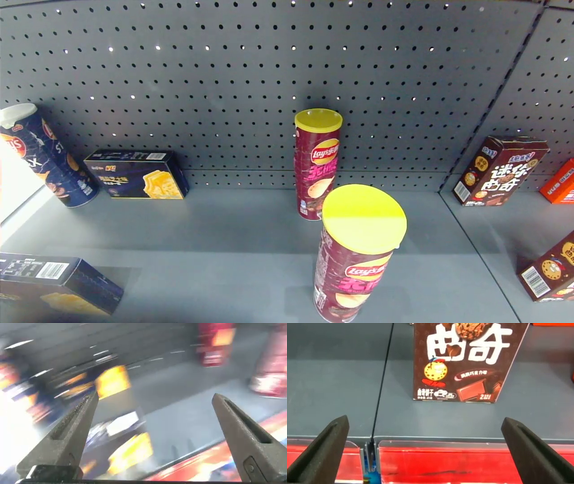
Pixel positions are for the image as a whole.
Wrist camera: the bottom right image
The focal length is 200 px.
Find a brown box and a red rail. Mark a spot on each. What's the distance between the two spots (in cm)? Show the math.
Brown box: at (466, 359), depth ≈ 21.1 cm
Red rail: at (463, 465), depth ≈ 22.5 cm
Difference in the image plane ≈ 11.6 cm
Depth difference = 22.5 - 21.1 = 1.4 cm
Distance = √(difference in the image plane² + depth difference²) = √(11.6² + 1.4²) = 11.7 cm
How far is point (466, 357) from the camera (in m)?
0.209
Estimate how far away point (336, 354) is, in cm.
29.9
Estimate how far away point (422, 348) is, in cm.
20.0
